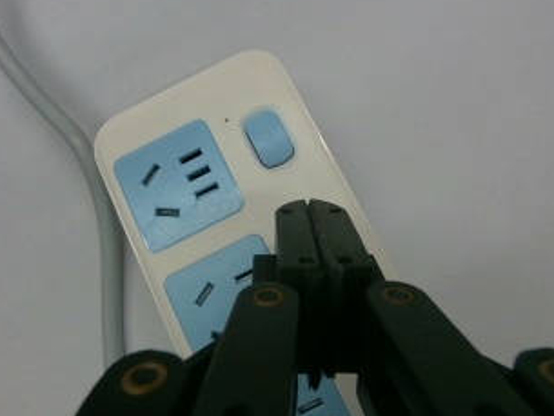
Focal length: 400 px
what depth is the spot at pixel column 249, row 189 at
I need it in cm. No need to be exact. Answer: 12 cm
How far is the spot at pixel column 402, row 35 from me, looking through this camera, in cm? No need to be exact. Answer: 16 cm
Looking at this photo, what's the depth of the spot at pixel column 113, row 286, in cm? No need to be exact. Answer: 15 cm
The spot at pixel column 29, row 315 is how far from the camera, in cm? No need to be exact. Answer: 15 cm
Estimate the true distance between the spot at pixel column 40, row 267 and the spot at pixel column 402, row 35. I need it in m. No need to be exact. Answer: 0.17 m
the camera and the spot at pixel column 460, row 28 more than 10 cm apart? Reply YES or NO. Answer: YES
